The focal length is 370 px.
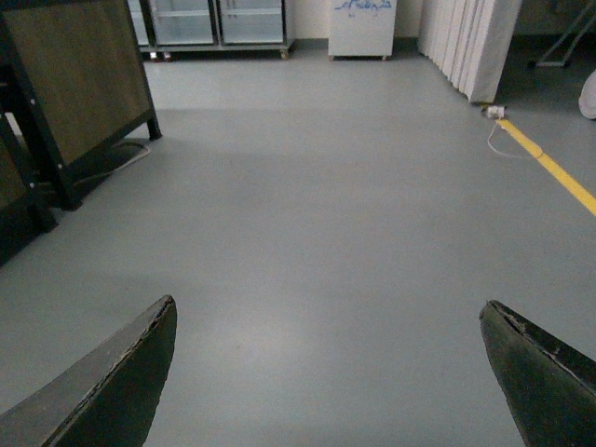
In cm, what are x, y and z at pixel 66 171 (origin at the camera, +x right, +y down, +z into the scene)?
(-75.8, -18.4, 120.2)

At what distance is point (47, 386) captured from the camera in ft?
0.213

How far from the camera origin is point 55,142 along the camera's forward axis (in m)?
1.157

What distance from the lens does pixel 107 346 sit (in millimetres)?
77

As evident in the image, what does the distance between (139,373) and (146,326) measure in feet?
0.033

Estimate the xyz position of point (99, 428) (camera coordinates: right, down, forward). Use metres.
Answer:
(-0.037, 0.037, 0.067)

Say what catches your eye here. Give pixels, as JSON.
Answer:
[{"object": "white cord", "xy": [494, 113]}, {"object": "cable", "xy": [132, 160]}]

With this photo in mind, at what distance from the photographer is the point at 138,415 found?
0.263ft

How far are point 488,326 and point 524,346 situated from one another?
0.047 ft

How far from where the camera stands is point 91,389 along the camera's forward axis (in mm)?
66

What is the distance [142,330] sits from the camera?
0.268 feet

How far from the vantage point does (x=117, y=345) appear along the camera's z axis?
7.7cm

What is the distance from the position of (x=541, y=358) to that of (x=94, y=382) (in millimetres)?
89

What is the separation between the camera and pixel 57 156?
116.3 cm
